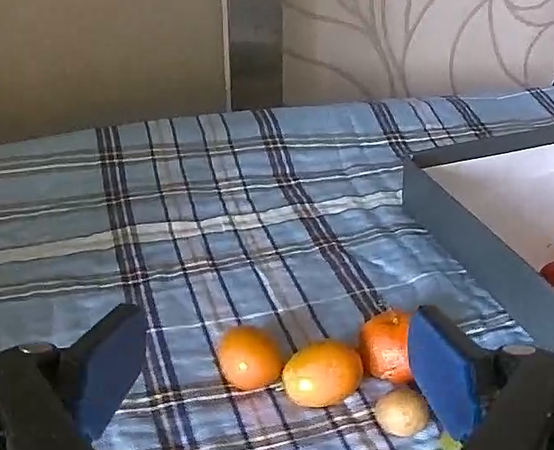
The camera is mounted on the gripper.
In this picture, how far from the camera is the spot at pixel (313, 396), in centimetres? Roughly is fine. 29 cm
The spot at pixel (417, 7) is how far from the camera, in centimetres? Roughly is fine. 66 cm
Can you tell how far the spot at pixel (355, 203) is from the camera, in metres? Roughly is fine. 0.45 m
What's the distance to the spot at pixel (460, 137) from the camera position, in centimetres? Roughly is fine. 53 cm
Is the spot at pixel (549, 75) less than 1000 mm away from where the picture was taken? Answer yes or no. Yes
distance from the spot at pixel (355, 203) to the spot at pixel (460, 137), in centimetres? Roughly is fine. 15 cm
